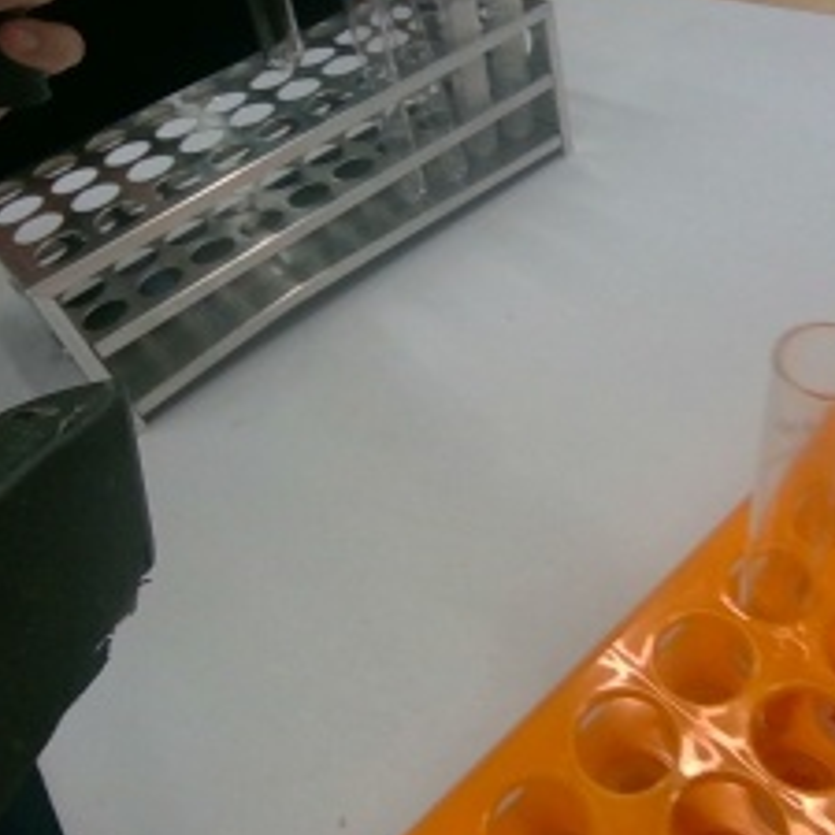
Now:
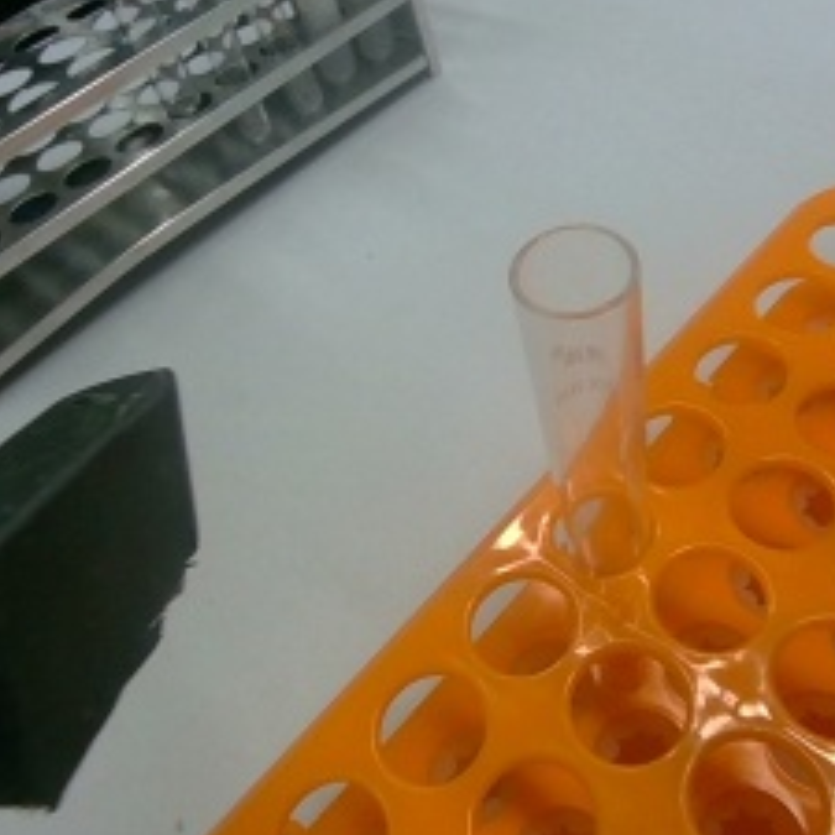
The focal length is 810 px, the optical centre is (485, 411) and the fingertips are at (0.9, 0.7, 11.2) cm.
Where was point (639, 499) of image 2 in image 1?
[810, 558]
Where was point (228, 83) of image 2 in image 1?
[388, 151]
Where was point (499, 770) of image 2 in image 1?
[687, 782]
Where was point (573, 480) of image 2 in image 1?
[753, 536]
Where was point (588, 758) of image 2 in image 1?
[765, 782]
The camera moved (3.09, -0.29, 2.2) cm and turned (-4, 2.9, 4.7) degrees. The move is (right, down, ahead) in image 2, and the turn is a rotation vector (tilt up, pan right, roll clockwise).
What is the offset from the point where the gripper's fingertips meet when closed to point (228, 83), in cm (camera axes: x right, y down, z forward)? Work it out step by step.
In image 1: (388, 151)
Lens distortion: small
Without the rotation = (388, 151) rotated by (4, -2.9, -4.7) degrees = (319, 96)
Disparity in x = 319 - 228 = 91 px
Pixels from centre = 319 - 485 = -166 px
Depth = (focal length * move right - pixels from centre * move ahead) / disparity = (810 * 3.09 - (-166) * 2.2) / 91 = (2502.9 - (-365.2)) / 91 = 2868.1 / 91 = 31.5 cm
Right of the camera = (x - centre x) * depth / focal length = (228 - 485) * 31.5 / 810 = -10.0 cm
Down from the camera = (y - centre y) * depth / focal length = (83 - 411) * 31.5 / 810 = -12.8 cm
From the fingertips = (right, down, depth) - fingertips = (-10.0, -12.8, 31.5) - (0.9, 0.7, 11.2) = (-10.9, -13.5, 20.3) cm
Would closing now pinch that exact spot? no
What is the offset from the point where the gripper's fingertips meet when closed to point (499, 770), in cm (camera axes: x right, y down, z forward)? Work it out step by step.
In image 1: (687, 782)
Lens distortion: small
Without the rotation = (687, 782) rotated by (4, -2.9, -4.7) degrees = (665, 697)
Disparity in x = 665 - 499 = 166 px
Pixels from centre = 665 - 485 = 180 px
Depth = (focal length * move right - pixels from centre * move ahead) / disparity = (810 * 3.09 - 180 * 2.2) / 166 = (2502.9 - 396) / 166 = 2106.9 / 166 = 12.7 cm
Right of the camera = (x - centre x) * depth / focal length = (499 - 485) * 12.7 / 810 = 0.2 cm
Down from the camera = (y - centre y) * depth / focal length = (770 - 411) * 12.7 / 810 = 5.6 cm
From the fingertips = (right, down, depth) - fingertips = (0.2, 5.6, 12.7) - (0.9, 0.7, 11.2) = (-0.7, 4.9, 1.5) cm
Would closing now pinch that exact spot? no
